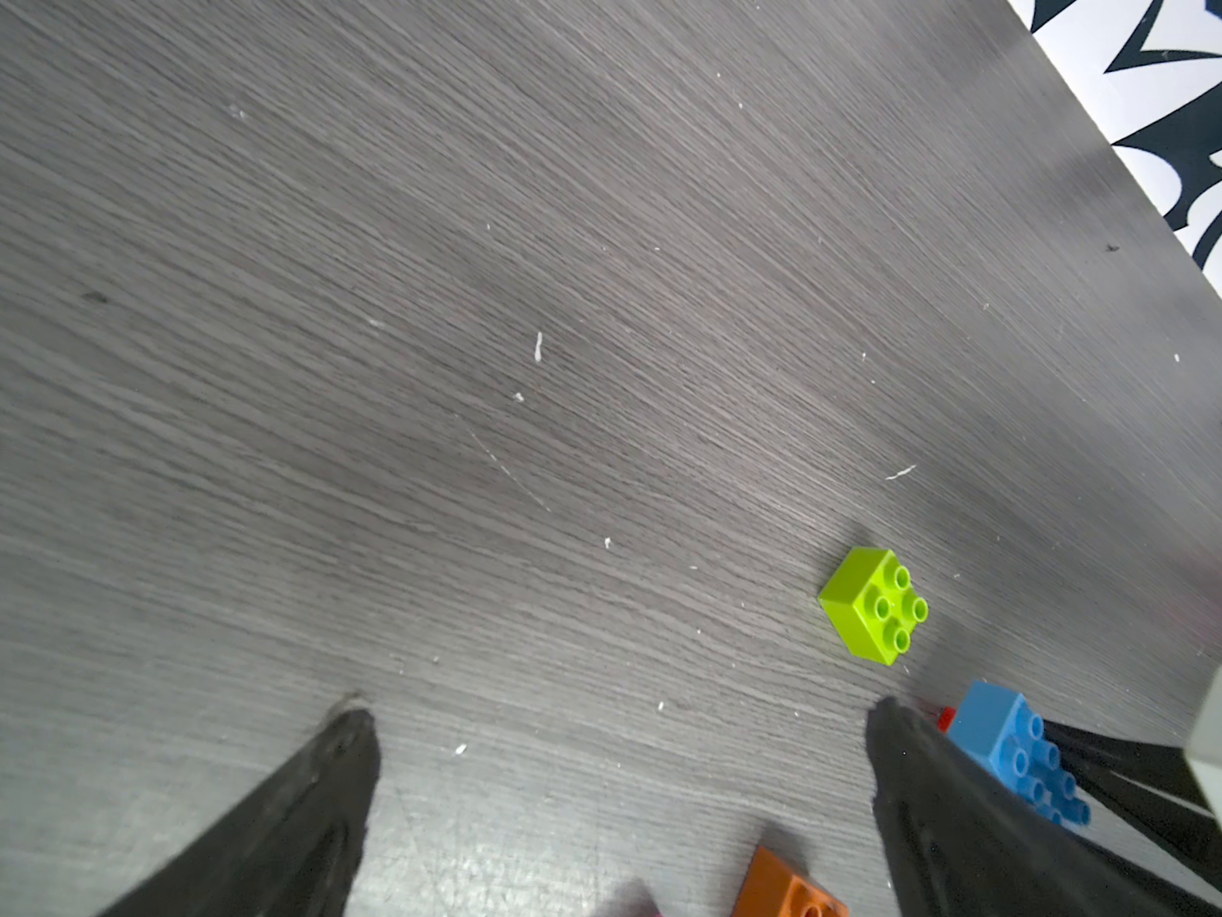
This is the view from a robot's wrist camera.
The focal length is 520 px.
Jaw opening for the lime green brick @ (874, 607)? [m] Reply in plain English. Measured across, the lime green brick @ (874, 607) comes to 0.034 m.
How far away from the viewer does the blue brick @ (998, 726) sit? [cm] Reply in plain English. In this image, the depth of the blue brick @ (998, 726) is roughly 20.2 cm.
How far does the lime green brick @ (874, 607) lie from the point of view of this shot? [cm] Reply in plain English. The estimated depth of the lime green brick @ (874, 607) from the camera is 20.0 cm.
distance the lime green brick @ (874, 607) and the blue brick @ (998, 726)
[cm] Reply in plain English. The straight-line distance between the lime green brick @ (874, 607) and the blue brick @ (998, 726) is 6.6 cm.
